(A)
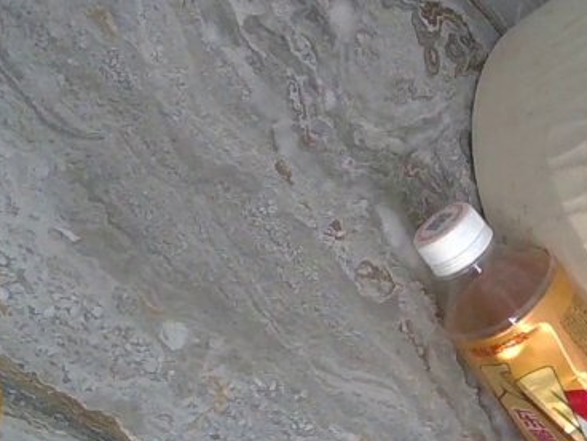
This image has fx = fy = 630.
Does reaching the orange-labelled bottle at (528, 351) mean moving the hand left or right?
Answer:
right
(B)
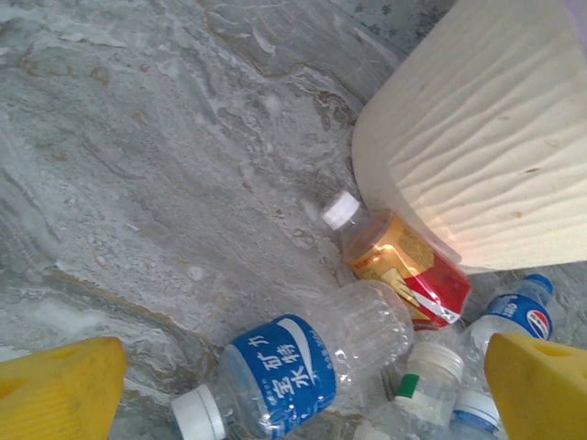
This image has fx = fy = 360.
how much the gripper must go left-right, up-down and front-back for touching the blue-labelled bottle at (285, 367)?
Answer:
0.4 inches to the left; 3.5 inches down; 3.0 inches forward
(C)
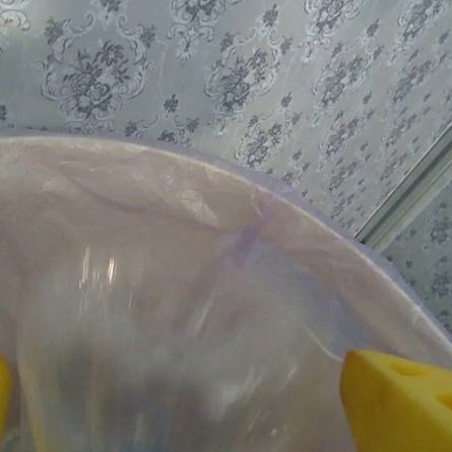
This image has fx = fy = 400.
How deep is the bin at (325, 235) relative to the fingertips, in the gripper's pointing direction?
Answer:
3.8 inches
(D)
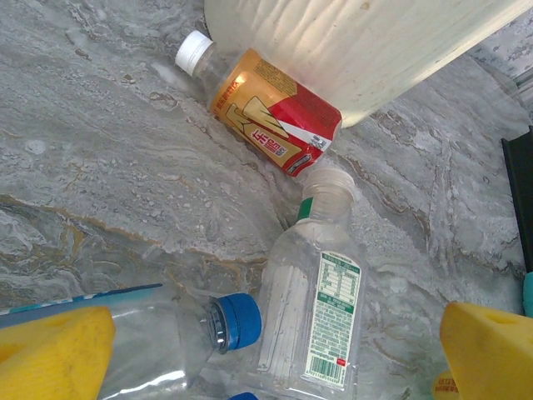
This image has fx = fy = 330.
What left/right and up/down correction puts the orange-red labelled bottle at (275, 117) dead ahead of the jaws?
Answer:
0.0 inches to the right; 0.9 inches up
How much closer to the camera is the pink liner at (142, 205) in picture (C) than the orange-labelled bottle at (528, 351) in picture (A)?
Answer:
1.5 inches
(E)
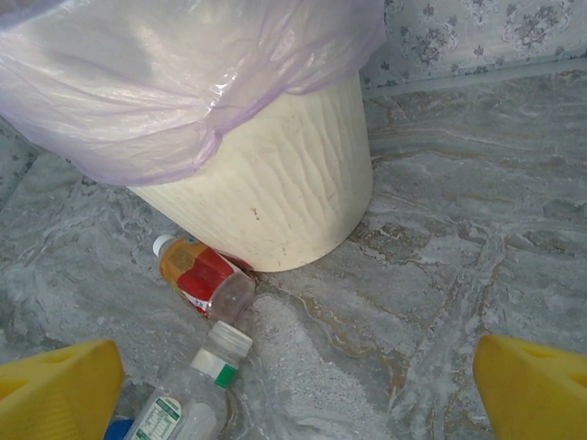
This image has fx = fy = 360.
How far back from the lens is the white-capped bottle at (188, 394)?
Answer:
11.7 inches
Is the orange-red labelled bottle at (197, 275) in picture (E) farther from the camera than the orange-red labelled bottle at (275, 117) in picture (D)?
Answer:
yep
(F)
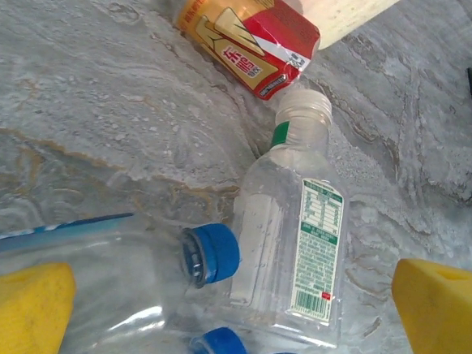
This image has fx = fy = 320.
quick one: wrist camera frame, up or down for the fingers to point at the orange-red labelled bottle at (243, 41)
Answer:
up
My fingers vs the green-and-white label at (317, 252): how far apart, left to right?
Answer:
1.8 inches to the right
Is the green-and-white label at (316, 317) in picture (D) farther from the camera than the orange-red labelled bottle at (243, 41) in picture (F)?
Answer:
nope
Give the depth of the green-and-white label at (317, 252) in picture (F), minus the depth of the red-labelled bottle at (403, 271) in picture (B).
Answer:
-4.1 inches
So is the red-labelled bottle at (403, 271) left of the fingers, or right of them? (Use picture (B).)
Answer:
right
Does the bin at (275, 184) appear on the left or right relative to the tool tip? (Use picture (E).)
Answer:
left
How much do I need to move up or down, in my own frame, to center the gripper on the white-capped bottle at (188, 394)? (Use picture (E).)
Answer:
7.3 inches down
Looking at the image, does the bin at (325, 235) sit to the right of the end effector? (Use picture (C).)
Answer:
yep
